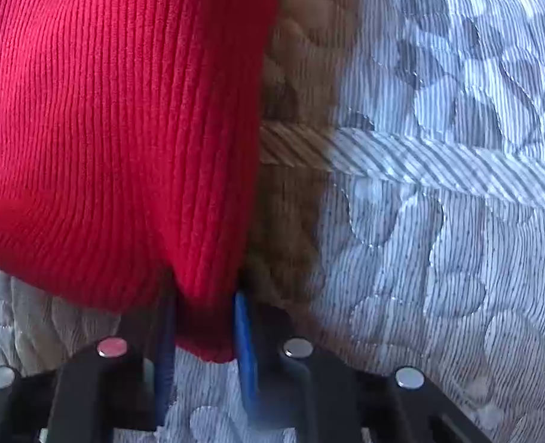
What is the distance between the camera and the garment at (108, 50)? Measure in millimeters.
108 millimeters

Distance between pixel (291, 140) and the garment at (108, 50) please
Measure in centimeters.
7.5 centimeters

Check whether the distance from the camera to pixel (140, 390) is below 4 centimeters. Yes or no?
no

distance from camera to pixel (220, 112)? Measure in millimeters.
102 millimeters

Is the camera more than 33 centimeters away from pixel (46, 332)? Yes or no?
no

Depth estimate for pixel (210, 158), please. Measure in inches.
4.0 inches

